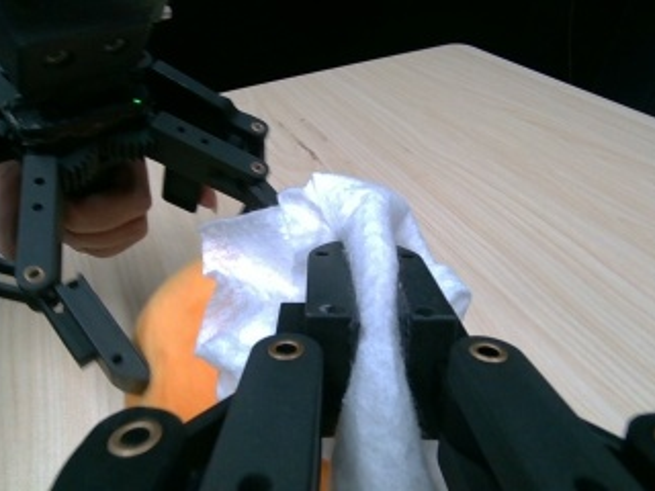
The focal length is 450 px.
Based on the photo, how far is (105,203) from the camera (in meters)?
0.20

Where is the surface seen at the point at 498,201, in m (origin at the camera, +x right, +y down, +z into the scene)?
(0.135, -0.035, 0.355)

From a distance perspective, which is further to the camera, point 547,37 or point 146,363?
point 547,37

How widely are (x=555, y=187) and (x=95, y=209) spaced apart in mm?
339

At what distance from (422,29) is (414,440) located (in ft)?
3.61

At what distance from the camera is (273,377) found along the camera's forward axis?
0.06 metres

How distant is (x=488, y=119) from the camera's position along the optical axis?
1.527 ft

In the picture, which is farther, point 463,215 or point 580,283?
point 463,215

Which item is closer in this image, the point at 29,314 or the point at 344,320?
the point at 344,320

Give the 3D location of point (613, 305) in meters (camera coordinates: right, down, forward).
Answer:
(0.172, 0.036, 0.270)

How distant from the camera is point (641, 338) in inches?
9.91

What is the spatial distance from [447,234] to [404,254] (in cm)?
23.8

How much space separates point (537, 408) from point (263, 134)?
6.76 inches

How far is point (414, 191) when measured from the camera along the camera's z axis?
367 millimetres

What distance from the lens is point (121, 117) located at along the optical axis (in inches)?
6.77

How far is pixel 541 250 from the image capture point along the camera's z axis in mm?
309

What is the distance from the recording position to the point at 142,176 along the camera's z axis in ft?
0.69
